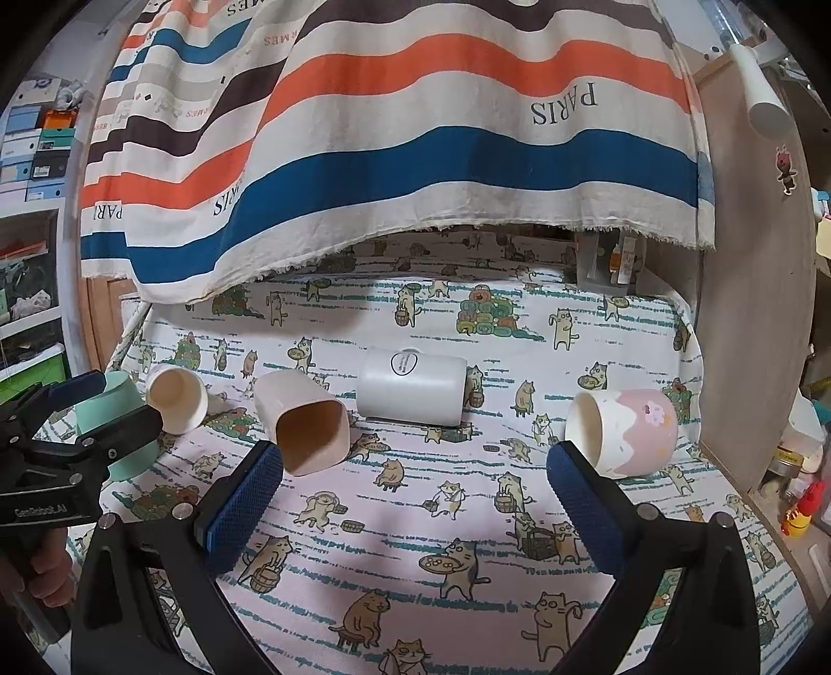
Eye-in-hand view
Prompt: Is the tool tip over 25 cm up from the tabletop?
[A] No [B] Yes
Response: [A] No

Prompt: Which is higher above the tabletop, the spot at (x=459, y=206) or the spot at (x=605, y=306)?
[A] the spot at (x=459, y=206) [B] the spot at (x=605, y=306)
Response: [A] the spot at (x=459, y=206)

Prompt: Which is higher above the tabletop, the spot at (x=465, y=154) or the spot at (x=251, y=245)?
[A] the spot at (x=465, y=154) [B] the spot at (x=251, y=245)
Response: [A] the spot at (x=465, y=154)

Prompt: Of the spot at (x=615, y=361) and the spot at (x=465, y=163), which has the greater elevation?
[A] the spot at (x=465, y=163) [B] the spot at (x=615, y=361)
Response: [A] the spot at (x=465, y=163)

